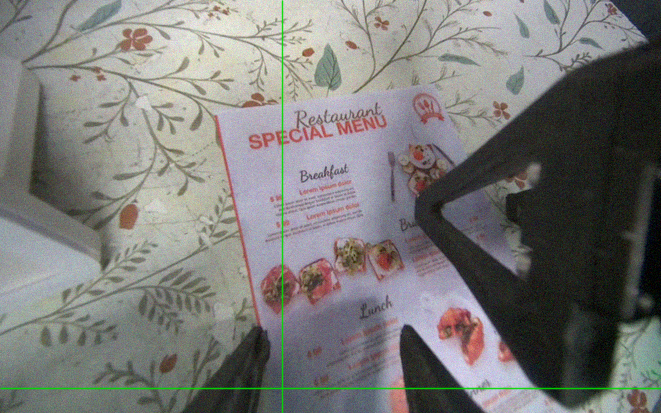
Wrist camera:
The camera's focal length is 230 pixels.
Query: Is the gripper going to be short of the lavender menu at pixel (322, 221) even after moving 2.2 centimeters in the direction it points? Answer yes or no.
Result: yes
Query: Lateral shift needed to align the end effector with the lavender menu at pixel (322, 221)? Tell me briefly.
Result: About 0.4 centimeters to the left, I think.
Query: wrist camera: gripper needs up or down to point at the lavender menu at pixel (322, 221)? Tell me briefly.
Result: The gripper should go up.
